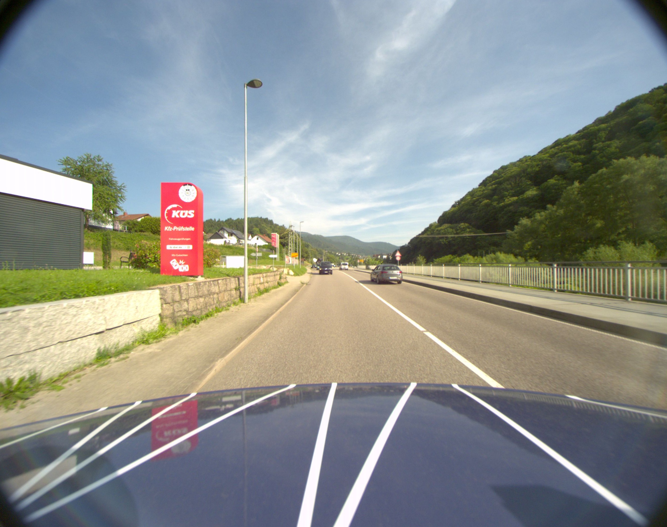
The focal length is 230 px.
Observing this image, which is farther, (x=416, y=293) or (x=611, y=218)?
(x=611, y=218)

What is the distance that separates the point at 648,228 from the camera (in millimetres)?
49439

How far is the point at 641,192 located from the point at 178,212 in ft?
281

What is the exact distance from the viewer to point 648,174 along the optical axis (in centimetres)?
5046

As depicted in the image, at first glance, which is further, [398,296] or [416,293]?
[416,293]

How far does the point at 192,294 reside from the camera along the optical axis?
19.7 feet

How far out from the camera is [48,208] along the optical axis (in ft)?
24.6

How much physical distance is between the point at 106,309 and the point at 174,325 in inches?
61.9

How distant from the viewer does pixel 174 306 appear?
5.28 metres

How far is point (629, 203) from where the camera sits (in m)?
53.9

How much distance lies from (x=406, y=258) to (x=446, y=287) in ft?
65.9

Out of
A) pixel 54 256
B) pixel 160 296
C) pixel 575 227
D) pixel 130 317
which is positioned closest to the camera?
pixel 130 317

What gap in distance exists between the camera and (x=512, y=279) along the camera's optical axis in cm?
1144

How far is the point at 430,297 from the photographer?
425 inches

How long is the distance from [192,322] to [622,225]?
8693 centimetres

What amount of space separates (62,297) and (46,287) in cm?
145

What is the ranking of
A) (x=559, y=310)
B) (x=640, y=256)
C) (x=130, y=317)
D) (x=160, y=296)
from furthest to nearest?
(x=640, y=256) → (x=559, y=310) → (x=160, y=296) → (x=130, y=317)

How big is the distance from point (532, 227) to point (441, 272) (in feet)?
277

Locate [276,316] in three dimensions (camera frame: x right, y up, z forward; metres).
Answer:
(-1.81, -1.57, 7.24)

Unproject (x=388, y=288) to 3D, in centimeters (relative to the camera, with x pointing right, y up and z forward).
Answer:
(337, -143, 1476)

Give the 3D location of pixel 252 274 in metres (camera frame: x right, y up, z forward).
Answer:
(-4.23, -0.45, 11.96)

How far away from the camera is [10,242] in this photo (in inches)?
267

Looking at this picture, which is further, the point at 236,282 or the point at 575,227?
the point at 575,227
